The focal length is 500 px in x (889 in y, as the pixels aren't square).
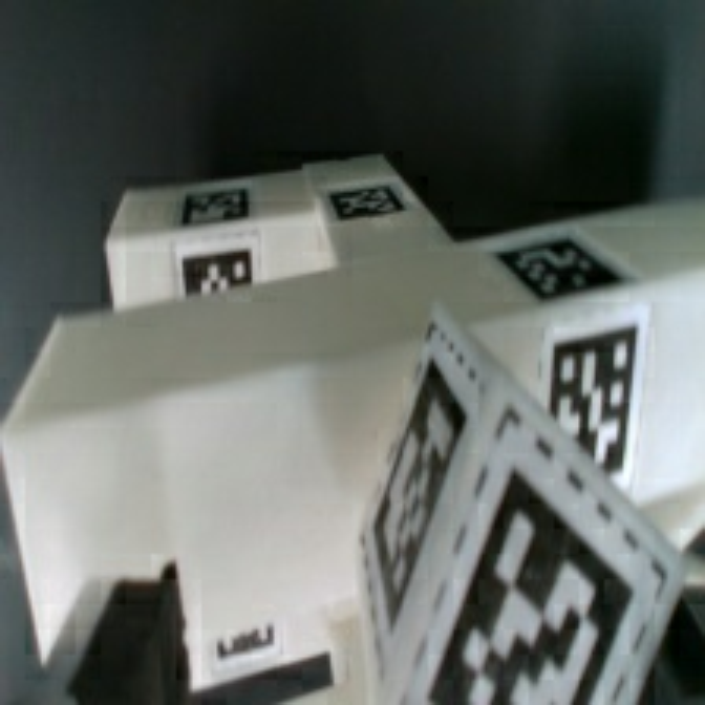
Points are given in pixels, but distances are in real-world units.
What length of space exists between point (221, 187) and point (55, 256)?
0.072 m

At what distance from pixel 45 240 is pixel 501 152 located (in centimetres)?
17.7

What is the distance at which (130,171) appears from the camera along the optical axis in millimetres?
188

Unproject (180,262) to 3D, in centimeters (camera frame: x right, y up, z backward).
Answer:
(-5.7, 1.5, -16.2)

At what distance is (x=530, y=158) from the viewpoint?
19.3 cm

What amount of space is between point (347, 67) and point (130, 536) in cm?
12.1

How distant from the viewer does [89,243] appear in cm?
19.4

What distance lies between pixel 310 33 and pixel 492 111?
70 millimetres

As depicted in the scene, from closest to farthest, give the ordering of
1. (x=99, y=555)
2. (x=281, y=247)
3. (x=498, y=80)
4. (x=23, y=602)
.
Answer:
1. (x=99, y=555)
2. (x=281, y=247)
3. (x=498, y=80)
4. (x=23, y=602)

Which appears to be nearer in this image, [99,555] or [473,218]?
[99,555]

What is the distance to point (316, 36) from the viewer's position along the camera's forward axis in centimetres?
18.0

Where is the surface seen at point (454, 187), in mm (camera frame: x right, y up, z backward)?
(38, 35, -194)

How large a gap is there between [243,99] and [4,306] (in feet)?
0.355

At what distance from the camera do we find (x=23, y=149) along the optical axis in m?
0.185

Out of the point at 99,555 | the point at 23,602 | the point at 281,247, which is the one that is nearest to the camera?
the point at 99,555

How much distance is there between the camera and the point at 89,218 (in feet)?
0.628

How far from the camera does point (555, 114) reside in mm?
189

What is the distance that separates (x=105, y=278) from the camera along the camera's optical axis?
19.7cm

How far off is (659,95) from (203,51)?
6.72 inches

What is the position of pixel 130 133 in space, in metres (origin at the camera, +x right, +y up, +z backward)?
(-0.084, 0.045, -0.185)

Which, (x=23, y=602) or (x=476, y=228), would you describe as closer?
(x=476, y=228)

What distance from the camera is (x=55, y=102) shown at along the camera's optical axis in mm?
182
